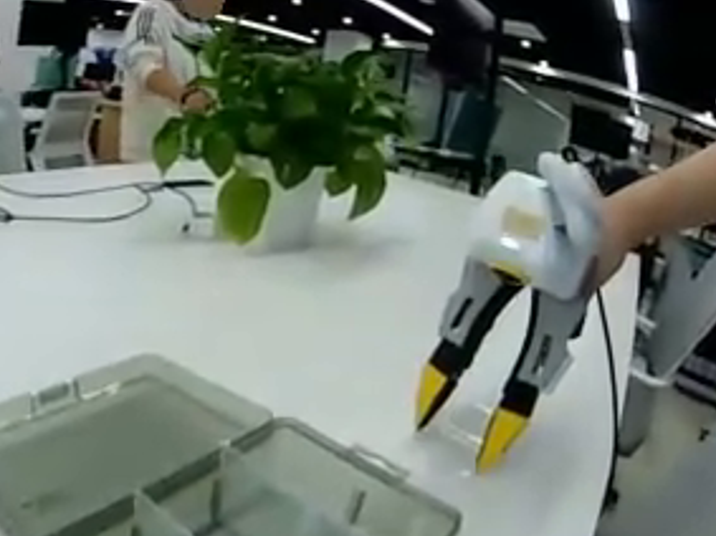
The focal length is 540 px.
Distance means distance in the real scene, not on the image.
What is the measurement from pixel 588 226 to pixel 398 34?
5.68m

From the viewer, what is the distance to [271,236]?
72.9 cm

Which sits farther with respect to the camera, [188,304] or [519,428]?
[188,304]

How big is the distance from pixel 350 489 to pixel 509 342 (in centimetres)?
38.9

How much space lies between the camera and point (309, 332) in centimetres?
51.7

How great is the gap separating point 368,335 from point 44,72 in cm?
382.9

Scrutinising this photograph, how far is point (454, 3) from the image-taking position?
1.92 m

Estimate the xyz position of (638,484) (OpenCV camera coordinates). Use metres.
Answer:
(1.088, 0.741, 1.676)

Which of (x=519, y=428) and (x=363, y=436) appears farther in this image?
(x=363, y=436)

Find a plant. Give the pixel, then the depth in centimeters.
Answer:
(289, 137), 67.7 centimeters

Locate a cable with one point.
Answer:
(34, 203)

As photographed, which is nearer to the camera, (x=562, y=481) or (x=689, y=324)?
(x=562, y=481)

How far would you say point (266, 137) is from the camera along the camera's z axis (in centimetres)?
66.5

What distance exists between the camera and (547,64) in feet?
17.68

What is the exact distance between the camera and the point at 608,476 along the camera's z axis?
381 millimetres

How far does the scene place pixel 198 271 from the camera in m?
0.61

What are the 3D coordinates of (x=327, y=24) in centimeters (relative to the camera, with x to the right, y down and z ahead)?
(-22.0, -265.3, 538.0)

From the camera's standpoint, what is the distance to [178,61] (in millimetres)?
1466

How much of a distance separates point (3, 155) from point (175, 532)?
1168mm
